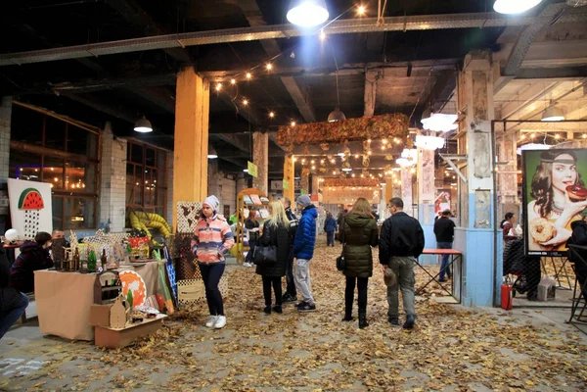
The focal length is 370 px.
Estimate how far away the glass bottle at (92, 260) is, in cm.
473.4
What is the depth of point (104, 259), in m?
4.934
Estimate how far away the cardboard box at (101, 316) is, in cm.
440.2
